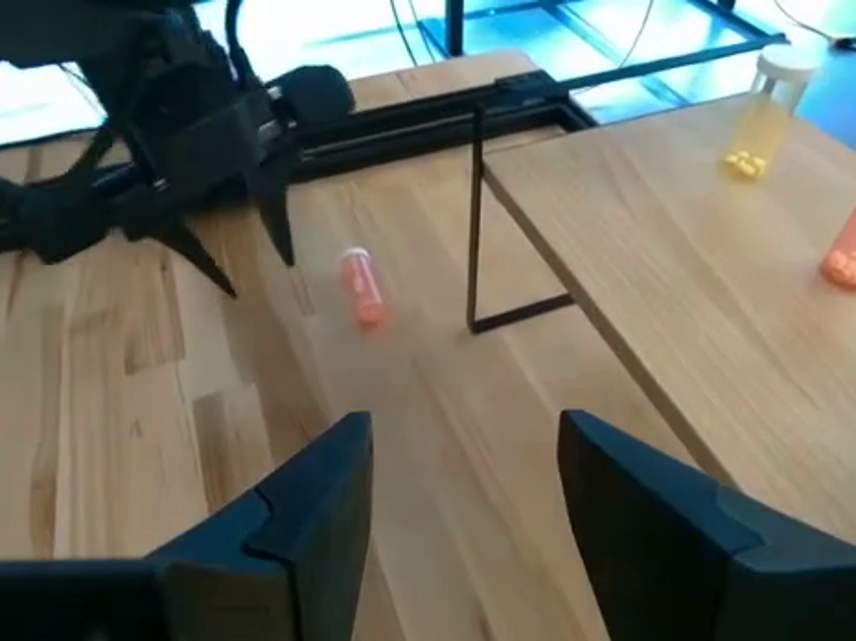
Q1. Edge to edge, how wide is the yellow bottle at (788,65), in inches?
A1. Approximately 0.9 inches

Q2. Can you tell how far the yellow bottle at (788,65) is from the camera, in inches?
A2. Approximately 10.8 inches

